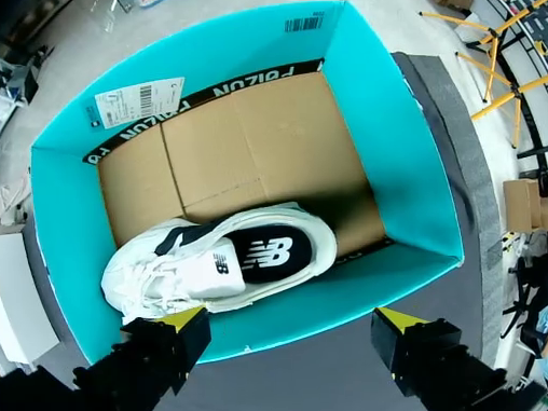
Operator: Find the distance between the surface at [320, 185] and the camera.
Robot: 0.296 m
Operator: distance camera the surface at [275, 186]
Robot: 0.297 m
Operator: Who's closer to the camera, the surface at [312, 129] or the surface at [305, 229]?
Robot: the surface at [305, 229]
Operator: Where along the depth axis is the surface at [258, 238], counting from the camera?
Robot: 0.218 m
